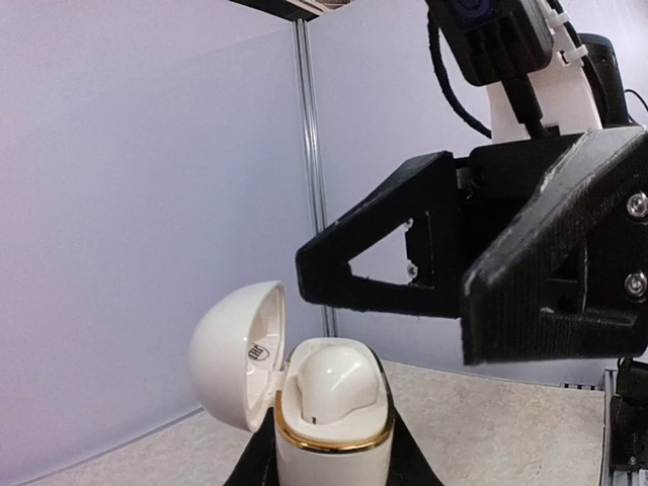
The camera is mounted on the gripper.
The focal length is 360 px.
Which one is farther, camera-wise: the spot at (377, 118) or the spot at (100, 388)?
the spot at (377, 118)

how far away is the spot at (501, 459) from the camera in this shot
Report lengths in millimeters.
about 421 mm

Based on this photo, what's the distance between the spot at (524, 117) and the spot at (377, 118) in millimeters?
about 767 mm

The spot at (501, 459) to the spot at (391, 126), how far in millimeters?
about 729 mm

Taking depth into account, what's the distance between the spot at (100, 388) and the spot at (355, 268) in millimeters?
about 674 mm

